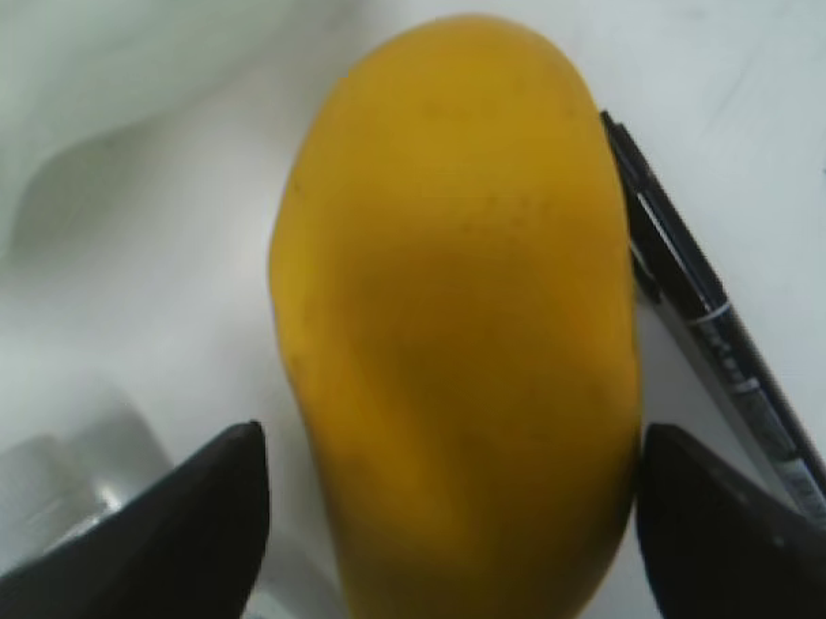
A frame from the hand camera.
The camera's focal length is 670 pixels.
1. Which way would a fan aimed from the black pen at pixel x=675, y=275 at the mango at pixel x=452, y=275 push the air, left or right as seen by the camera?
left
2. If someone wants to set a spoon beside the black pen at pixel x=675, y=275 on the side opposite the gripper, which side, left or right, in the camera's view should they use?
right
